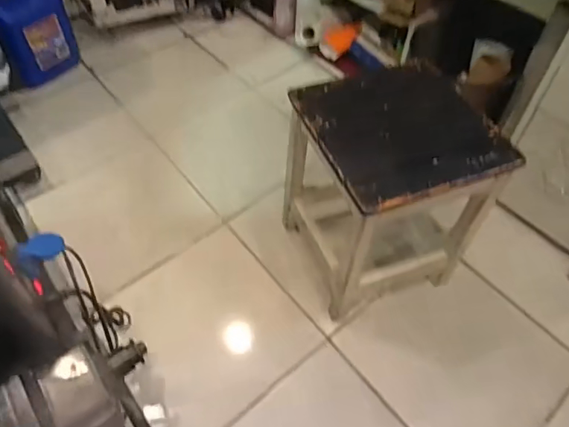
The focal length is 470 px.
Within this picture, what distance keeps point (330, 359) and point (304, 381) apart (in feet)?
0.240

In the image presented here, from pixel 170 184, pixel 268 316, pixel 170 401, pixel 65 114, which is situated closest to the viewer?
pixel 170 401

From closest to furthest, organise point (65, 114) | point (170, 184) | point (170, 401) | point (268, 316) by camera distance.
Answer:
1. point (170, 401)
2. point (268, 316)
3. point (170, 184)
4. point (65, 114)

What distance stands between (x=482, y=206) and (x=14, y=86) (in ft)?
4.598

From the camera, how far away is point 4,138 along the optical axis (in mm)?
1326

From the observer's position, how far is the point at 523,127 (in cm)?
112.8

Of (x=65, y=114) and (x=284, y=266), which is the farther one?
(x=65, y=114)

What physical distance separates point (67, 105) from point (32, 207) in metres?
0.424

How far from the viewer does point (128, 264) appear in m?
1.166

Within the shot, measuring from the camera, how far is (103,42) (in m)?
1.635

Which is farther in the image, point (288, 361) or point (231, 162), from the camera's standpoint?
point (231, 162)

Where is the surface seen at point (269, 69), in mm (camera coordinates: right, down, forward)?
(-53, -509, 1609)

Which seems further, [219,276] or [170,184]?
[170,184]

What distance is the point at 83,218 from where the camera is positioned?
1236 millimetres

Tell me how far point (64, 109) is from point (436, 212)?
1.173 meters

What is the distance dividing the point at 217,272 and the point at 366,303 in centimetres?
36.0

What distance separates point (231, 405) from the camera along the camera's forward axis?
3.495 ft

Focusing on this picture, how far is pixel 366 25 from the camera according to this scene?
1.474 m

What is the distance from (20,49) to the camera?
1.374 metres

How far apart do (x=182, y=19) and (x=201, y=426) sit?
1.396 meters

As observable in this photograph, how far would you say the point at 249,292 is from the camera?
3.768 feet

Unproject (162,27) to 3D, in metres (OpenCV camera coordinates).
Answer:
(-0.469, -0.714, 1.714)

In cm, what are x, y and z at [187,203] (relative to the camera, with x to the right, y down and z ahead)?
(-26.5, -3.0, 127.2)
